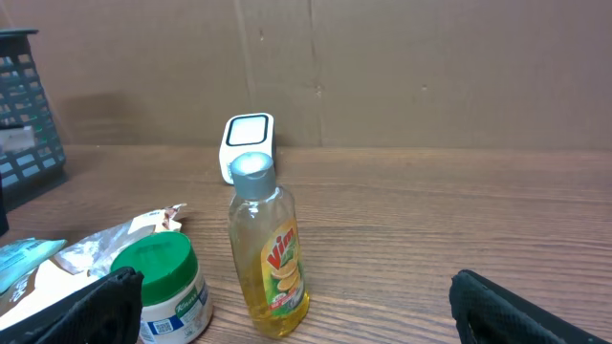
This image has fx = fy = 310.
farthest of the spot at pixel <574, 218> and the spot at pixel <213, 141> = the spot at pixel <213, 141>
distance camera to the spot at pixel <263, 20> = 56.6 cm
the spot at pixel <593, 100> camera range = 47.9 cm
estimated 3D distance, the spot at pixel <286, 113> to the spot at pixel <213, 141> = 20.4 cm
the spot at pixel <246, 41> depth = 59.5 cm
the spot at pixel <286, 113> farther than the spot at pixel <131, 191> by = 8.4 cm
